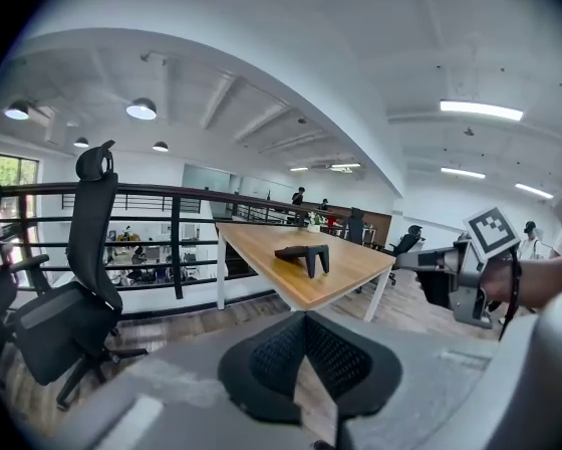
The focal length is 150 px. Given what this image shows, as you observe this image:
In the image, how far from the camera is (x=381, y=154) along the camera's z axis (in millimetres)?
2722

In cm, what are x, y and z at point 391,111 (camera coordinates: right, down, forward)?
(236.7, -256.5, 239.9)

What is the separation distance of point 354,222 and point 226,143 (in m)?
5.998

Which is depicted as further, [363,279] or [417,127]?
[417,127]

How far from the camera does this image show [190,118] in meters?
4.361

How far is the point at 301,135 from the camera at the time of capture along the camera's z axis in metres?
4.625

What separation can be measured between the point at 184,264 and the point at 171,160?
563.7 cm

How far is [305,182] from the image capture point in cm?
670.2

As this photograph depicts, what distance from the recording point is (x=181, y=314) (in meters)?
1.077

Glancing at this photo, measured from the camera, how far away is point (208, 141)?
5404 millimetres

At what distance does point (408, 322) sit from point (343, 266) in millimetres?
1679

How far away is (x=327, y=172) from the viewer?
20.089 feet

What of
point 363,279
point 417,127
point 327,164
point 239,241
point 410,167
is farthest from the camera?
point 327,164

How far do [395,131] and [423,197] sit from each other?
2.452 meters

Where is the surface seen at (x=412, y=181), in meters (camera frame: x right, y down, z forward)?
(4.428, -1.557, 3.958)

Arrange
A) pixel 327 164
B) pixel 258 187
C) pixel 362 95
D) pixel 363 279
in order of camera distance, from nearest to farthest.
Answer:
pixel 363 279 < pixel 362 95 < pixel 327 164 < pixel 258 187

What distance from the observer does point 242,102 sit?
3610 millimetres

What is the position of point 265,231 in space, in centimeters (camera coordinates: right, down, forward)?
(-12.1, 5.0, 117.0)

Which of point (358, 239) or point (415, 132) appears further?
point (415, 132)

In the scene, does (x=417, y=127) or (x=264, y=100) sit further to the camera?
(x=264, y=100)

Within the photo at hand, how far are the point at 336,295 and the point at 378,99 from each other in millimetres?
3812

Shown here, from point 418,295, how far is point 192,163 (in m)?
7.692

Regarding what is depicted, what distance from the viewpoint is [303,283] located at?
1.477 ft
